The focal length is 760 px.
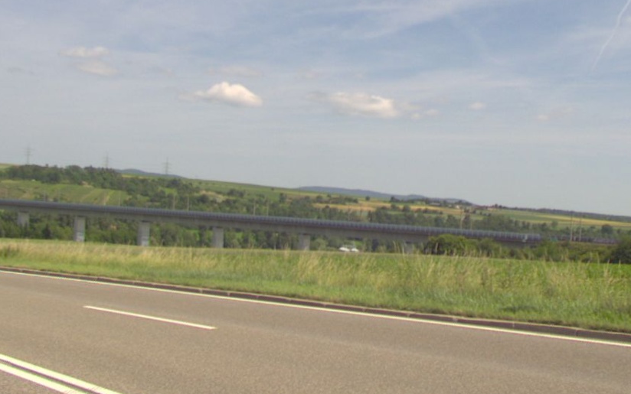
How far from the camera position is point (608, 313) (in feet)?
35.9

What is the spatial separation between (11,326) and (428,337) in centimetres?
613

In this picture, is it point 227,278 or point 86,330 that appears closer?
point 86,330

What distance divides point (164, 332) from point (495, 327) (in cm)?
481

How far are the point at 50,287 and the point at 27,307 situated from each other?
16.7 feet

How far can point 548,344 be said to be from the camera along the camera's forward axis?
973 cm

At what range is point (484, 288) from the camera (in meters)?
14.5

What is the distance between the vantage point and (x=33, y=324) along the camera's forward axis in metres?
11.7

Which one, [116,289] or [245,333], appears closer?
[245,333]

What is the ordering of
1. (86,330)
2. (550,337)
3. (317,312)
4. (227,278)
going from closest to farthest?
(550,337), (86,330), (317,312), (227,278)

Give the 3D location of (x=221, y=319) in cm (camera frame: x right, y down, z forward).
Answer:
(-151, 194, 1251)

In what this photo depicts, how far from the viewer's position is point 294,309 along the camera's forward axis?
1422 centimetres

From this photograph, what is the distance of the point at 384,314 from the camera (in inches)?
508

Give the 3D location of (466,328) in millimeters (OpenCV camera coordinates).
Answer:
(2254, 1908, 11236)

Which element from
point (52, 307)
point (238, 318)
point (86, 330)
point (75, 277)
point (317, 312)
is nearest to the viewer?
point (86, 330)

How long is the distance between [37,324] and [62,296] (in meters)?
5.15

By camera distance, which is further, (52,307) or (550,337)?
(52,307)

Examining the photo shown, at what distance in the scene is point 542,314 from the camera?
11.4 meters

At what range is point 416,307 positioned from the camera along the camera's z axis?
42.5ft

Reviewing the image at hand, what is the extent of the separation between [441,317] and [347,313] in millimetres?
1996

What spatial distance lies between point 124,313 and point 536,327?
22.5 ft

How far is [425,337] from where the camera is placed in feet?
34.3

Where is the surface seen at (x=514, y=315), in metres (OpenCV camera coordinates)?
(3.03, 1.76, 11.49)
